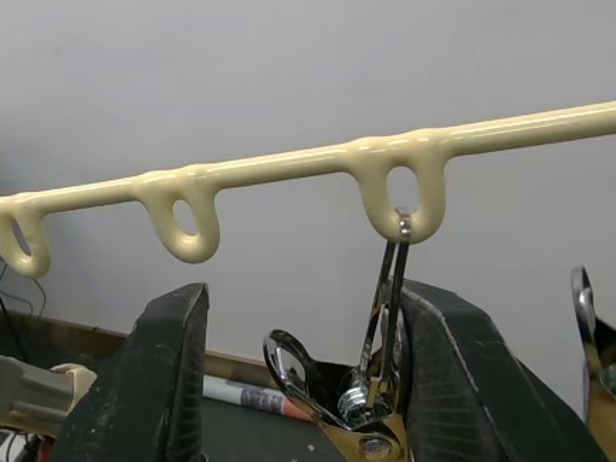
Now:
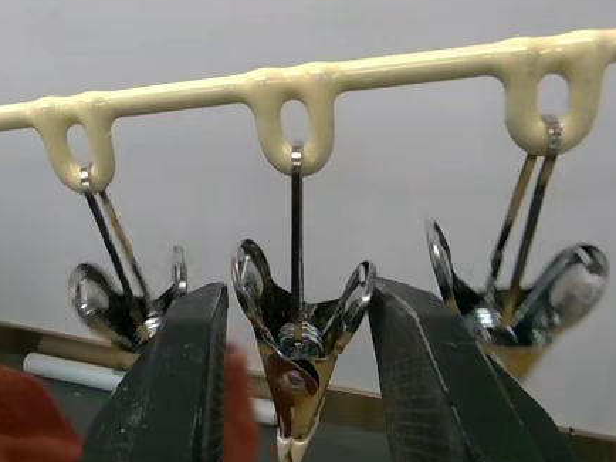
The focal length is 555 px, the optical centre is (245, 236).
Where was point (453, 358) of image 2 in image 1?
on the gripper
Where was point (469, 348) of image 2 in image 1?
on the gripper
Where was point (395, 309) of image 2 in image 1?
on the gripper
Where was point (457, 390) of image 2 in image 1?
on the gripper
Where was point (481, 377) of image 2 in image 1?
on the gripper
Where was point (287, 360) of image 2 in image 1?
on the gripper
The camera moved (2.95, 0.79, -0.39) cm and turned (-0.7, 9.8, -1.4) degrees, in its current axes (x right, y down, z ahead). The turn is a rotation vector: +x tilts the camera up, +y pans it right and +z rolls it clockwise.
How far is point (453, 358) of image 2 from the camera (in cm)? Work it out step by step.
Match in image 1: it moves with the camera, so can't triangulate
Estimated depth ≈ 7.2 cm
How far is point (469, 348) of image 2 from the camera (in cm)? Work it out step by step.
Match in image 1: it moves with the camera, so can't triangulate
Estimated depth ≈ 7.4 cm
